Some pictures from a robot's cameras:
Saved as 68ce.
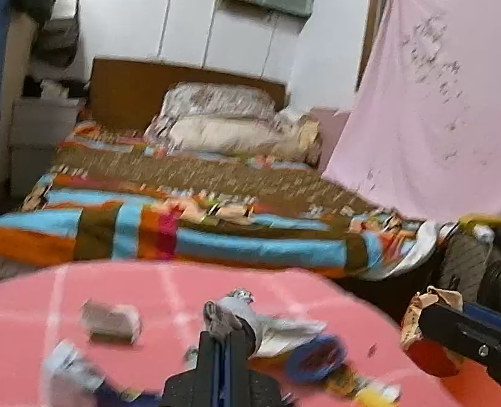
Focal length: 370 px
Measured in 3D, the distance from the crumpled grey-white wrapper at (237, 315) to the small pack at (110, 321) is 0.17 m.
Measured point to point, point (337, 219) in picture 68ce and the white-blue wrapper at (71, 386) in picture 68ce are 1.06 m apart.
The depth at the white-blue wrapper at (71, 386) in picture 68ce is 0.17 m.
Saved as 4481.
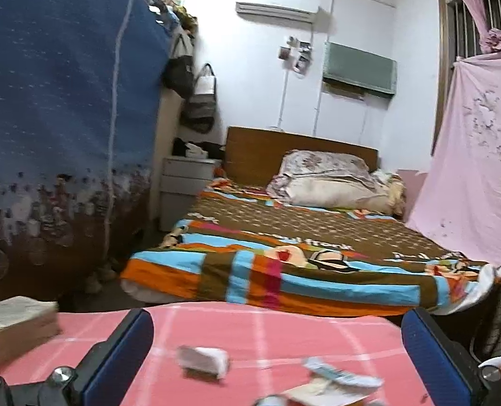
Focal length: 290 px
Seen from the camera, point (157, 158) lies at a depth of 2.05 m.
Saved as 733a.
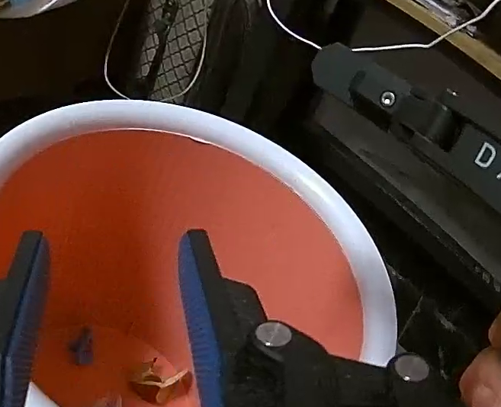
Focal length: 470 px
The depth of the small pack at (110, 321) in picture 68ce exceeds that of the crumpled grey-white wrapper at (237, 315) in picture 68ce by 0.13 m.
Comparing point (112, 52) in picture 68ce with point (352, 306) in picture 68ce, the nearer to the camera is point (352, 306) in picture 68ce.
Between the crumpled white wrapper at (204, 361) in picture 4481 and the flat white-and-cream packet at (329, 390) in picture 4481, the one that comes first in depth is the flat white-and-cream packet.
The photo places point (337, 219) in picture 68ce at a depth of 1.16 m.
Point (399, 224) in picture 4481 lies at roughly 1.75 m from the camera.
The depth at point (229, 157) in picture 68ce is 2.09 m.
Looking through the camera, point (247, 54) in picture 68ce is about 2.68 m away.
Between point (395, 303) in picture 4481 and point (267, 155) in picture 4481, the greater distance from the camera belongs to point (267, 155) in picture 4481.
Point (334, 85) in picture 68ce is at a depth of 2.28 m.
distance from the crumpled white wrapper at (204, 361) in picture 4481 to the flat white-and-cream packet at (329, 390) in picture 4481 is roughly 0.11 m
